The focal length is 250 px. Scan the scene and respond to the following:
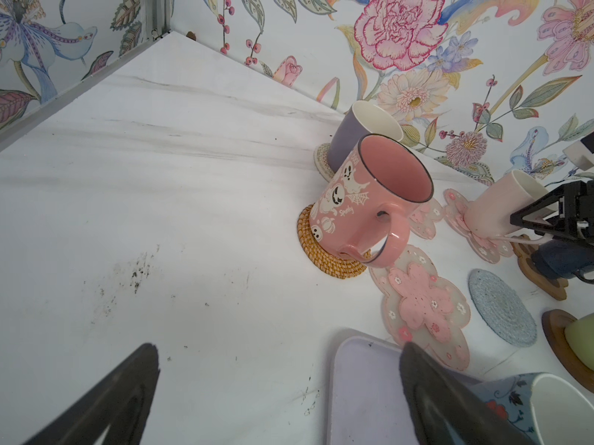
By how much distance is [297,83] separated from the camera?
55.8 centimetres

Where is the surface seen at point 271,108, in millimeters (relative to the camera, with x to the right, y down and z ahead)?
(-48, -196, 451)

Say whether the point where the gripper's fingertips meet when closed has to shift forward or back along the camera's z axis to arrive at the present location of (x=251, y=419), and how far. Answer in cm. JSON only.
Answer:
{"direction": "forward", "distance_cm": 10.8}

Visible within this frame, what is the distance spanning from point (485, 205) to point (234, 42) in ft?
1.854

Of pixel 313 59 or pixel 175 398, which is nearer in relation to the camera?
pixel 175 398

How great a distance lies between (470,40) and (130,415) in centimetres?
66.3

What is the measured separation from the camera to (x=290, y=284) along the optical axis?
28.0 centimetres

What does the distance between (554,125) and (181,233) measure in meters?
0.768

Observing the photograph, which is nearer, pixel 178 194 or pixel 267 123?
pixel 178 194

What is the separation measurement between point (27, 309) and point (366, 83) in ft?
2.017

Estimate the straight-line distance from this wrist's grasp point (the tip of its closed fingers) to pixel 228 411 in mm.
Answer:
147

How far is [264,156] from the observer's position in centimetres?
37.6

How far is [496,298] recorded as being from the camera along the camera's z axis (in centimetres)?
40.2

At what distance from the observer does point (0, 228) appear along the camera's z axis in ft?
0.641

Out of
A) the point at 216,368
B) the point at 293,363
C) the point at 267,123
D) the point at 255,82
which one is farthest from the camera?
the point at 255,82

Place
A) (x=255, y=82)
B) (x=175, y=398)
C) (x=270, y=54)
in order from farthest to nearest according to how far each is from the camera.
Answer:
(x=270, y=54) → (x=255, y=82) → (x=175, y=398)

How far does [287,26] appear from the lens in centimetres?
48.6

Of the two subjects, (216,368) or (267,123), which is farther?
(267,123)

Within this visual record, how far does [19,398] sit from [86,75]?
0.435 metres

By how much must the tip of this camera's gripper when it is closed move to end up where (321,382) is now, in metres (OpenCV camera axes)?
(0.030, 0.091, 0.144)

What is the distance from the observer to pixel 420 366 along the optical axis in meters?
0.088

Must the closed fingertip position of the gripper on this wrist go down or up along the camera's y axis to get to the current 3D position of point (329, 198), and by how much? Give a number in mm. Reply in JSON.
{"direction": "up", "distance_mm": 74}

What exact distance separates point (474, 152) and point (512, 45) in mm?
212

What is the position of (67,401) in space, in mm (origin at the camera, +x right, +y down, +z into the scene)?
(-158, 115, 163)

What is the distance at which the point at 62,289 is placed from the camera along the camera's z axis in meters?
0.193

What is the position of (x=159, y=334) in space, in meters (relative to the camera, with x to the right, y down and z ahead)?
(-0.117, 0.088, 0.205)

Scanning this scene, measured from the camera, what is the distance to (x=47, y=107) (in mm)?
330
